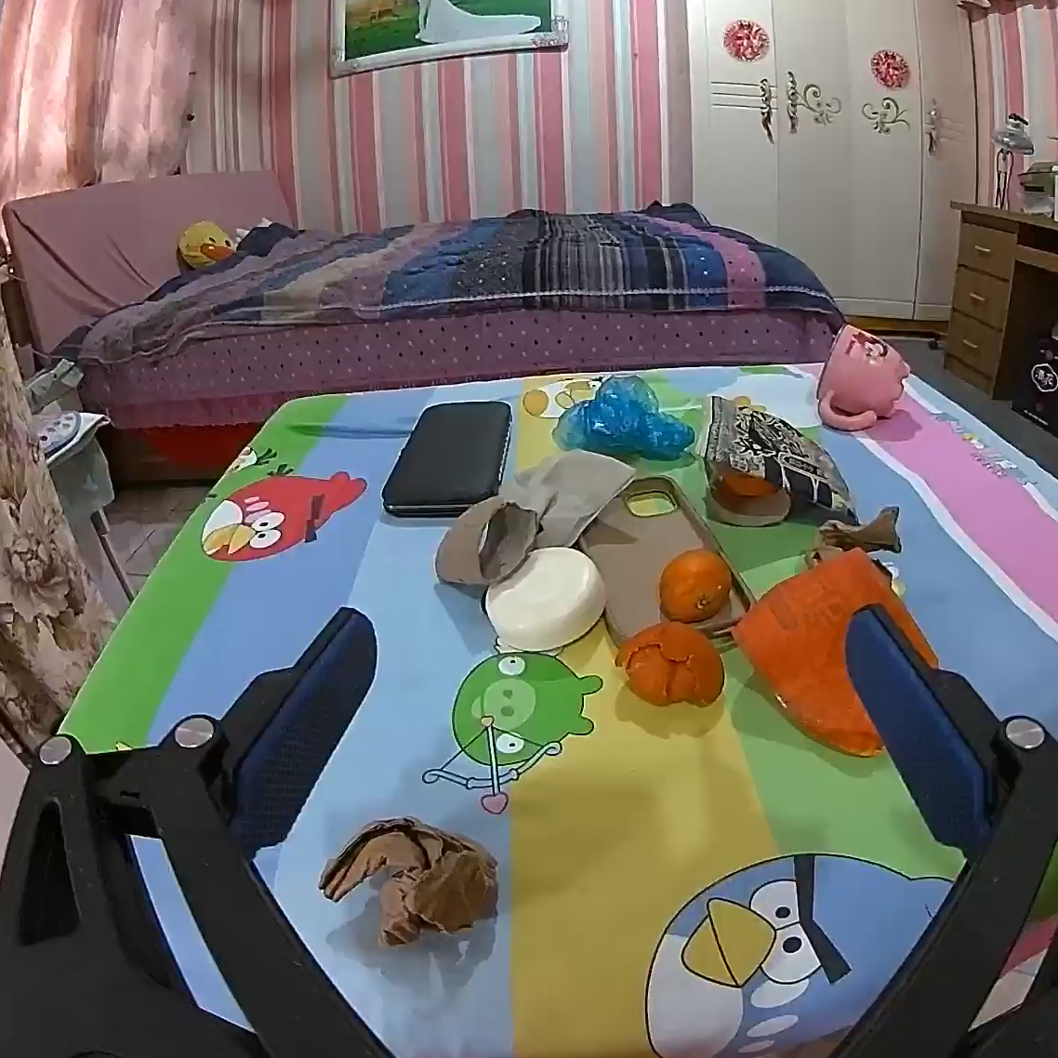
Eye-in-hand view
toward the black wallet, the camera-relative depth direction for the brown paper near 444,878: farther
versus the grey cloth near 573,483, the brown paper near 444,878 in camera depth: closer
The way the brown paper near 444,878 must go, vertically in the frame, to land at the white round soap is up.
In image terms, the vertical direction the brown paper near 444,878 must move to reach the black wallet is up.
